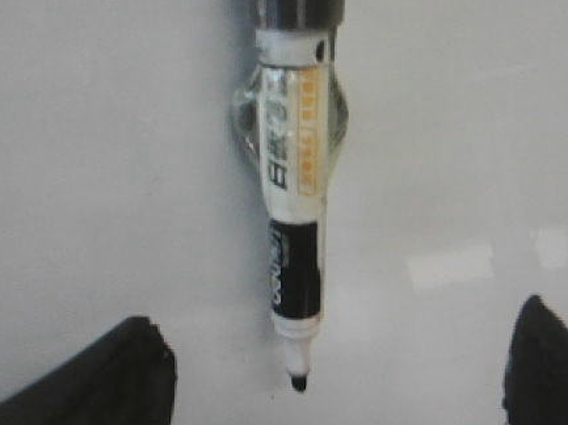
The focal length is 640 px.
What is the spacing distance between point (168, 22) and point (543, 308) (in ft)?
0.37

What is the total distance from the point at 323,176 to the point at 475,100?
0.176 ft

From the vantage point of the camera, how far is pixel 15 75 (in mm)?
168

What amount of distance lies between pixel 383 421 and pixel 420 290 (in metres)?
0.06

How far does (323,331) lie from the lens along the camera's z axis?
0.21 metres

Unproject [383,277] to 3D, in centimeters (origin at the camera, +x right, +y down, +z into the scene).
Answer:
(3.2, 2.1, 20.5)

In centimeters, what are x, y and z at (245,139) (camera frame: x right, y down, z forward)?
(-1.0, -1.9, 16.9)

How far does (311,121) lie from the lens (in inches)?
5.91

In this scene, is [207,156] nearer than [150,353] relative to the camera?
No

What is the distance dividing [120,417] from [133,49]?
0.10 metres

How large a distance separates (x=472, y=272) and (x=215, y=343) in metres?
0.09

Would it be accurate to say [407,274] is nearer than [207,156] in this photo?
No

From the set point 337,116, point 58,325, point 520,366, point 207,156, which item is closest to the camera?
point 520,366

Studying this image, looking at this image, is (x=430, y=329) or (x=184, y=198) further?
(x=430, y=329)

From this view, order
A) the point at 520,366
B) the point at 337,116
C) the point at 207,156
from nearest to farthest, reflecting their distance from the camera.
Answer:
the point at 520,366 < the point at 337,116 < the point at 207,156

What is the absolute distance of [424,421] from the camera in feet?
0.78

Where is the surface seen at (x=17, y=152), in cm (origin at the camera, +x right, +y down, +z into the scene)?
(-7.0, -1.6, 17.7)

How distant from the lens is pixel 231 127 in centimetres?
17.8

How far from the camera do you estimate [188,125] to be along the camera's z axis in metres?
0.18

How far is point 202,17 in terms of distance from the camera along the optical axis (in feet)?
0.54

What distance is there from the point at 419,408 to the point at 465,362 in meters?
0.03

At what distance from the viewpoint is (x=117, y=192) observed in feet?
0.60

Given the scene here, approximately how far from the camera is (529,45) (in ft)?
0.57
